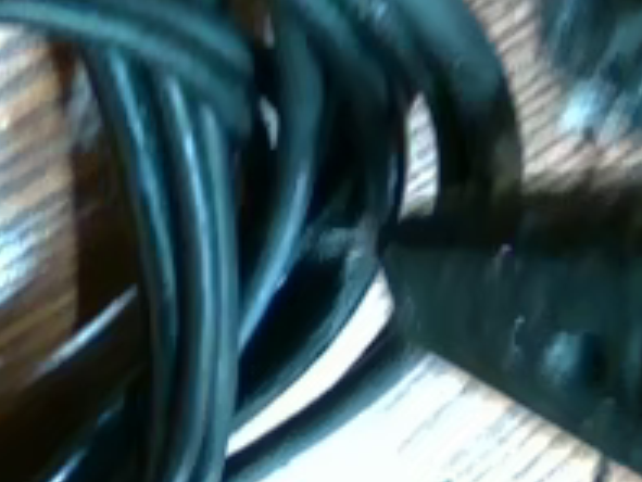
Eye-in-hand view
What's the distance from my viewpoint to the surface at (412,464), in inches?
6.3

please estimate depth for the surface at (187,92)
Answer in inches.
3.9

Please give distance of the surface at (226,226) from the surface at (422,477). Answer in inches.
2.8

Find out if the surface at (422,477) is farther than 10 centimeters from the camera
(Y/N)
Y

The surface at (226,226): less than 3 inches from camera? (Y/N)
N

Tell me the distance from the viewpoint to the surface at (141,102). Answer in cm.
9.9

